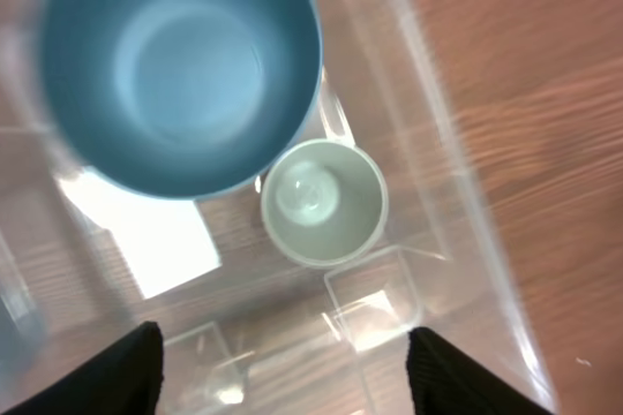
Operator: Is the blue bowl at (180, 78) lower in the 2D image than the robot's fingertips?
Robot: no
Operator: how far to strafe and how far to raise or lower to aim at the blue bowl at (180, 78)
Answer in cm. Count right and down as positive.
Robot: -8.3, -3.6
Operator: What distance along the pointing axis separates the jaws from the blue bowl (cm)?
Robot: 22.9
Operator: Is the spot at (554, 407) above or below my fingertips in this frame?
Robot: below
